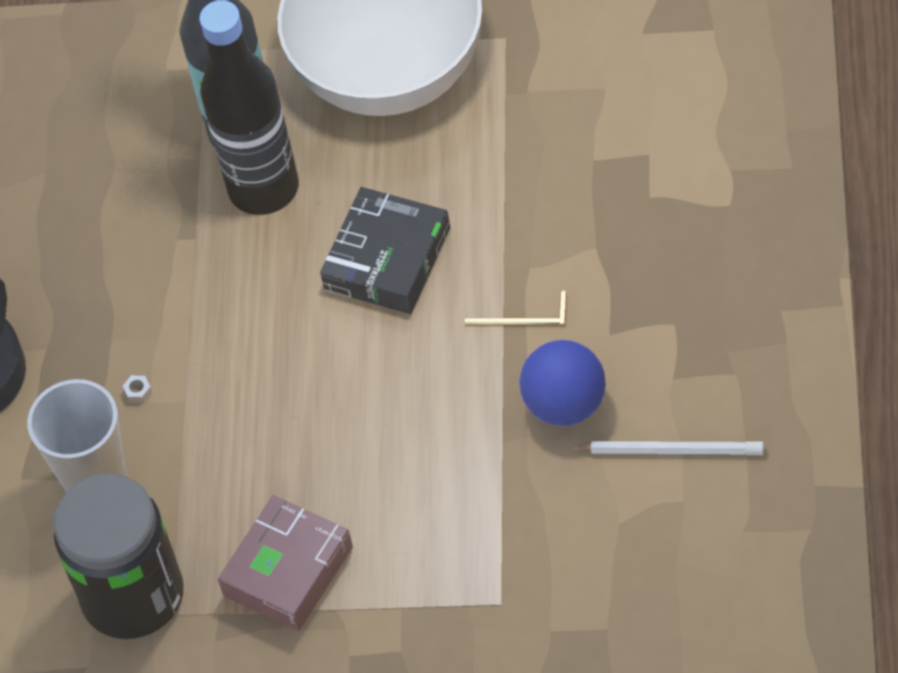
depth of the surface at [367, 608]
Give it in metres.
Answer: 2.69
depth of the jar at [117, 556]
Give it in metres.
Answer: 2.59
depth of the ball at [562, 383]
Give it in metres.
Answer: 2.70
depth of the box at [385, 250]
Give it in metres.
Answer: 2.82
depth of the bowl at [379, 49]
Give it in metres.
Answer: 2.96
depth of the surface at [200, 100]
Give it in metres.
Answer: 2.87
